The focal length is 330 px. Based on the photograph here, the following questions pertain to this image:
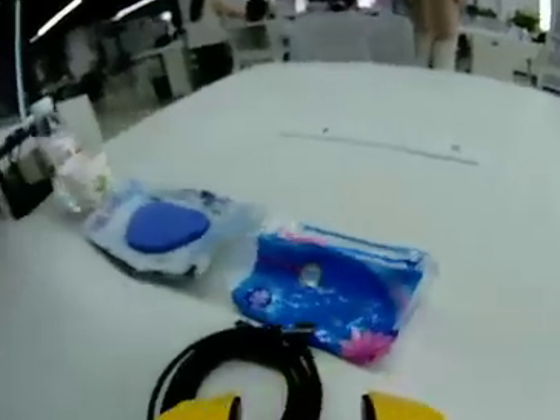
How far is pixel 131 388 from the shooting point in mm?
191

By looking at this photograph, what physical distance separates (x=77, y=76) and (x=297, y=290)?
522.9 centimetres

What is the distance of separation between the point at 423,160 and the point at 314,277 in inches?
9.59

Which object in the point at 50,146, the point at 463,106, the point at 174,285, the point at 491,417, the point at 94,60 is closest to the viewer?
the point at 491,417

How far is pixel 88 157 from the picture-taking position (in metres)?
0.391

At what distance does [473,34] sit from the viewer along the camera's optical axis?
2.257 metres

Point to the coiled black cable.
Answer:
[302, 400]

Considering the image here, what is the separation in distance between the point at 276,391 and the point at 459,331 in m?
0.132

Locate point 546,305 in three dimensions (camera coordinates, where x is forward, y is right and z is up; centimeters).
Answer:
(18.7, 21.2, -6.8)

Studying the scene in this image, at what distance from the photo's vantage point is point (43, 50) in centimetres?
338.6

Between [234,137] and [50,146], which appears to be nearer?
[50,146]

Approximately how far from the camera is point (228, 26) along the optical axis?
9.785 feet

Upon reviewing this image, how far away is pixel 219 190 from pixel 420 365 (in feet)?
0.978

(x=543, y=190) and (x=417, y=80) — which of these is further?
(x=417, y=80)

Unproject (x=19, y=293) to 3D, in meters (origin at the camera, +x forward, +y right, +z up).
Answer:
(0.298, -0.322, -0.088)

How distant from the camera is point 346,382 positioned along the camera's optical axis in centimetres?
17.9

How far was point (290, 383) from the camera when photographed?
0.175 meters

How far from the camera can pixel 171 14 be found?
3.774 m
